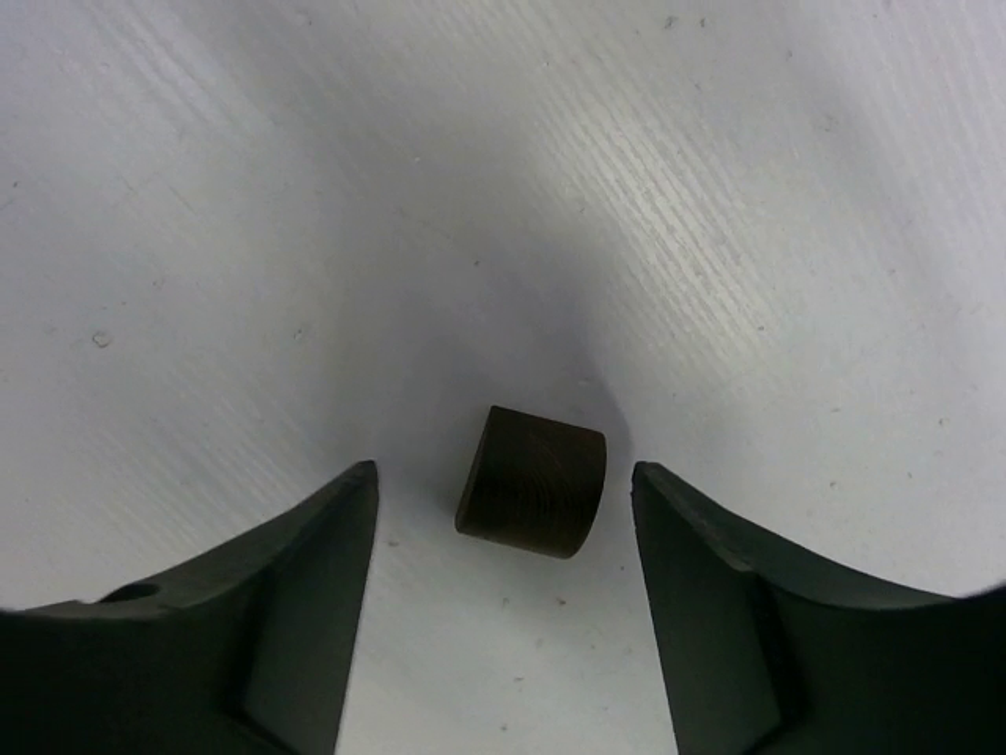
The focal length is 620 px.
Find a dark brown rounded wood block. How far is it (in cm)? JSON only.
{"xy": [536, 478], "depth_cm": 14.1}
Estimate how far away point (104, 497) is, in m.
0.157
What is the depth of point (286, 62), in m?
0.121
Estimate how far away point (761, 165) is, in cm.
12.9
